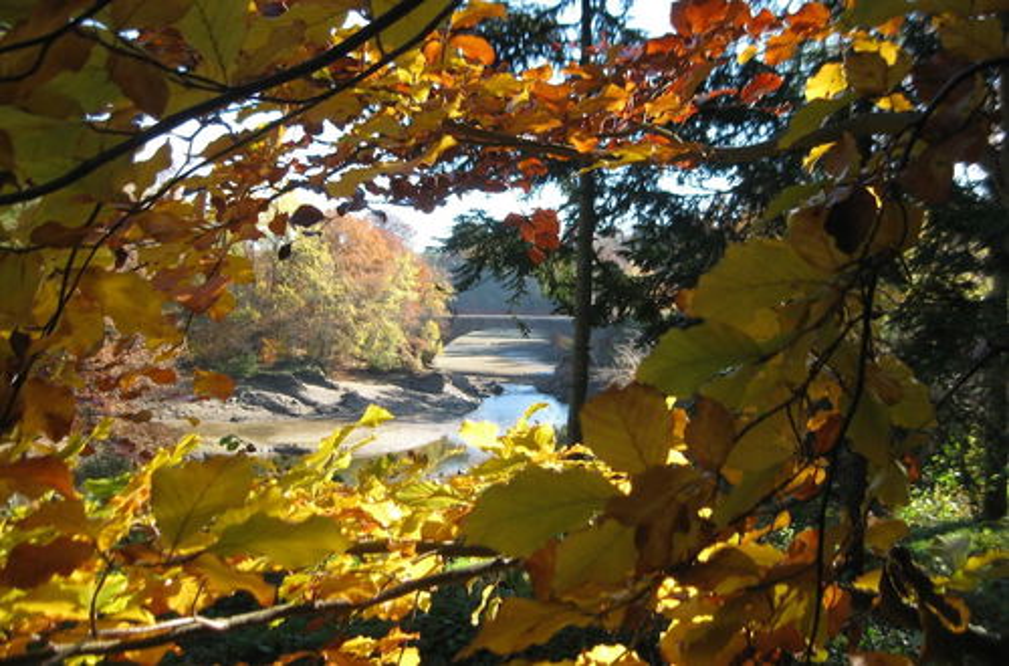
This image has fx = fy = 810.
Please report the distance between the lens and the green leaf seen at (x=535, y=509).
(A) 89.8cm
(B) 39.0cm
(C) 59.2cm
B
